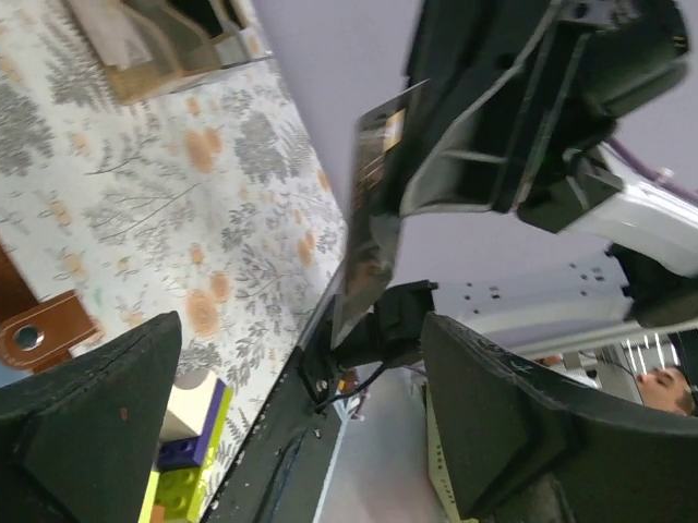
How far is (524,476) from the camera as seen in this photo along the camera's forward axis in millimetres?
80

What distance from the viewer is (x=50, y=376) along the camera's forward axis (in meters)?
0.085

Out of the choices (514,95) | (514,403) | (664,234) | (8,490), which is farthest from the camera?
(664,234)

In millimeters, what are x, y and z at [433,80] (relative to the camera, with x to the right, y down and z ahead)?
(35, -76, 199)

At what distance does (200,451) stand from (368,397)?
0.408 metres

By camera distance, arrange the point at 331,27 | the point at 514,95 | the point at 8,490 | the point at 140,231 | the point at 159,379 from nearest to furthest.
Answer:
the point at 8,490, the point at 159,379, the point at 514,95, the point at 140,231, the point at 331,27

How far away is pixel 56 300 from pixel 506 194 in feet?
0.679

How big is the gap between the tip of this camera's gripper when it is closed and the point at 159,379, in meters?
0.047

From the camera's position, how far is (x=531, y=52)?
20.8 centimetres

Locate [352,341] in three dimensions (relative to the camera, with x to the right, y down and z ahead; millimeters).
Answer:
(4, 97, 570)

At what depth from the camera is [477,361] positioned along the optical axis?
0.103 metres

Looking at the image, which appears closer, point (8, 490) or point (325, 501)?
point (8, 490)

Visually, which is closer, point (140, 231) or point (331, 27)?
point (140, 231)

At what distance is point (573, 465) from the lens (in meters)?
0.066

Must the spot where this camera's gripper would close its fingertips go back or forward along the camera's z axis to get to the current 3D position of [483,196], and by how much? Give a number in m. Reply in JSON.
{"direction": "forward", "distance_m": 0.080}

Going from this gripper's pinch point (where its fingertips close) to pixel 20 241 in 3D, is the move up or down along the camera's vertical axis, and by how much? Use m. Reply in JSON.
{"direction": "up", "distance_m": 0.032}

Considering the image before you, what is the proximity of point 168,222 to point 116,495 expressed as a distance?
0.320m

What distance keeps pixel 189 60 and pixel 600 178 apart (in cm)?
33.3

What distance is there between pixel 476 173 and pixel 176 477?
0.255 m

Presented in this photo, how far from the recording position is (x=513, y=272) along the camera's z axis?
33.72 inches

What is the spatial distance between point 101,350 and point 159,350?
0.019 metres

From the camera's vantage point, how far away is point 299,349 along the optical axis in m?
0.536

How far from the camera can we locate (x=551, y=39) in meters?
0.210

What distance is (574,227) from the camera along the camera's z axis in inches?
14.33

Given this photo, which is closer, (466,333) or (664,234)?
(466,333)

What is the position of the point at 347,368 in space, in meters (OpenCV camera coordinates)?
(-0.003, 0.137, 0.598)

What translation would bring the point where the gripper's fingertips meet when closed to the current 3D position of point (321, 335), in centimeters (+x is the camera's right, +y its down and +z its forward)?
(-2.0, 7.1, 43.0)
